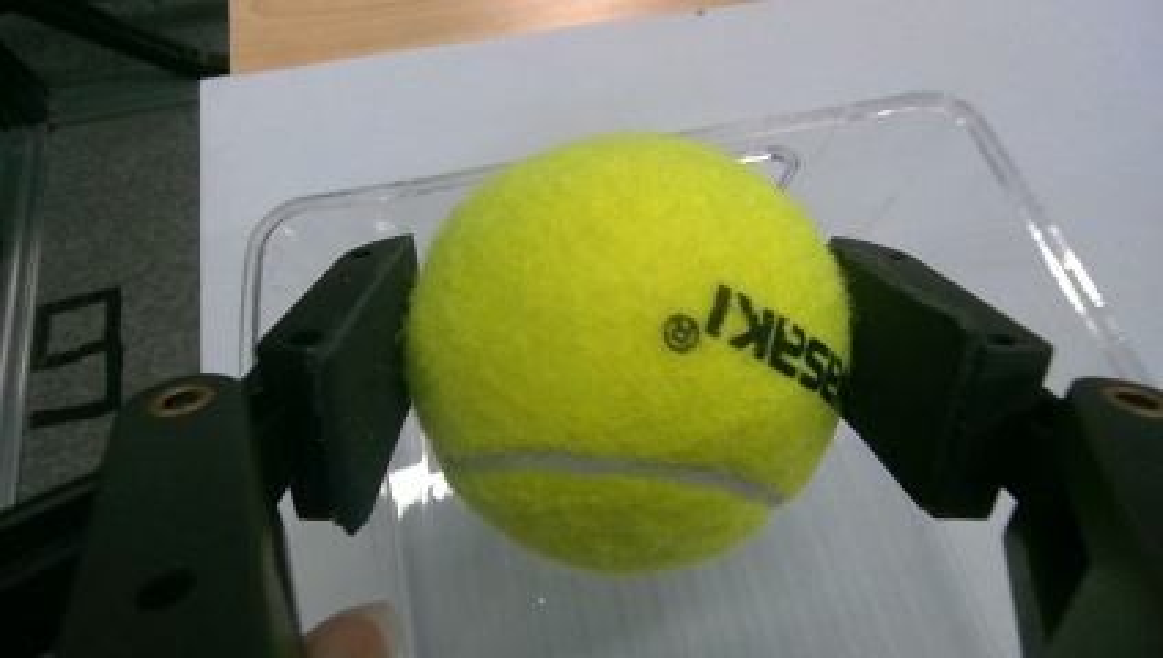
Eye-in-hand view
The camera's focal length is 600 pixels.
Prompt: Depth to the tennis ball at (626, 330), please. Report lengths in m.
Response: It's 0.077 meters away.

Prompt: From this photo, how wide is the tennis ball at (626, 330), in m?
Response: About 0.068 meters, judging by the image.

